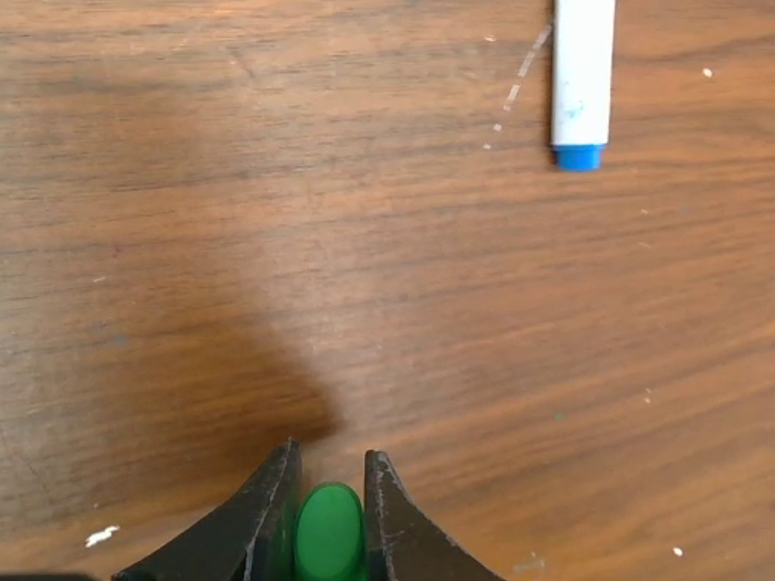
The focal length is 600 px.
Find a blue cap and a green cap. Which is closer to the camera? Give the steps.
Blue cap: at (574, 157), depth ~ 15.4 cm
Green cap: at (330, 551), depth ~ 12.1 cm
Depths: 12.1 < 15.4
Closer to the camera: green cap
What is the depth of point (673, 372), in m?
0.201
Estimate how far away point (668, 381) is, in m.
0.201
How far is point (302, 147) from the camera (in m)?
0.137
